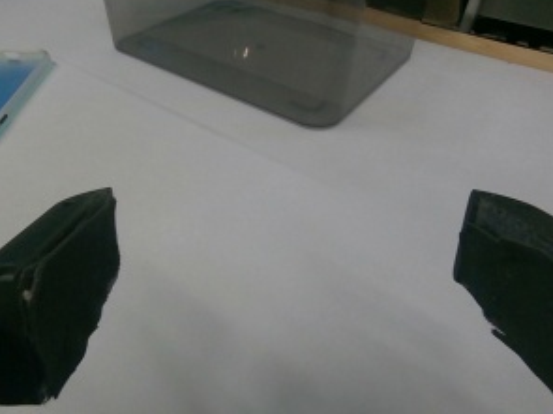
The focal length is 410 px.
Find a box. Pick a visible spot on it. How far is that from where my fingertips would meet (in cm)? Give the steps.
Where the fingertips would meet: at (277, 212), depth ≈ 11.2 cm
Box: at (255, 29), depth ≈ 25.3 cm
Forward = object depth − fingertip depth = 25.3 − 11.2 = 14.1 cm
Right of the fingertips ≈ -0.2 cm
Down from the fingertips ≈ -10.6 cm
Distance = √(forward² + right² + down²) = √(14.1² + (-0.2)² + (-10.6)²) = 17.6 cm
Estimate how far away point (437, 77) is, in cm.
32.9
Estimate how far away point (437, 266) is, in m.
0.19
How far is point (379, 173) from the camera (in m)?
0.24
